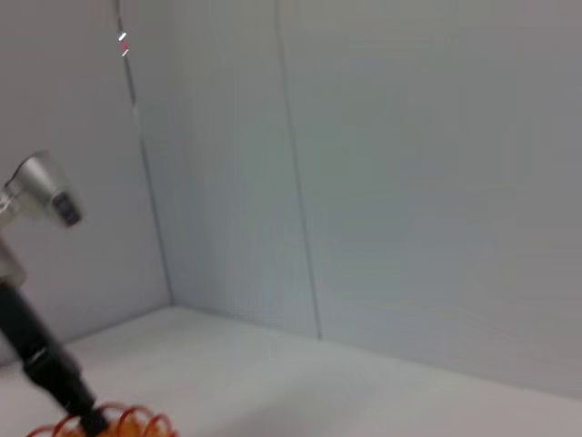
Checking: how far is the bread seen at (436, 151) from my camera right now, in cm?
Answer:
I can't spot any bread.
Of the bench seen at (318, 391) and the point at (53, 235), which sits deeper in the scene?
Answer:
the point at (53, 235)
